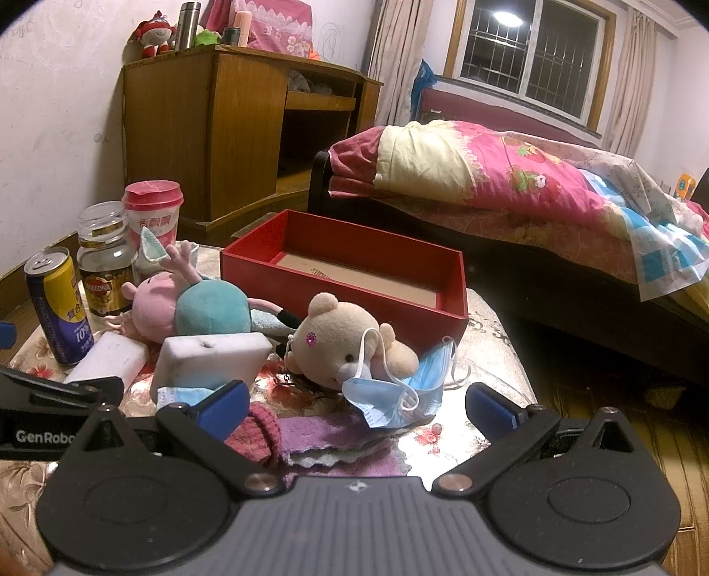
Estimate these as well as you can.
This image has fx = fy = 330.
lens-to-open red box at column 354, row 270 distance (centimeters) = 50.9
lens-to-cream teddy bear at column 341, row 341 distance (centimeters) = 25.0
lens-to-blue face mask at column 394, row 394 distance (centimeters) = 23.5
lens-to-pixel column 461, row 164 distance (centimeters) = 53.2
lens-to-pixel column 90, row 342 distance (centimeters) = 26.4
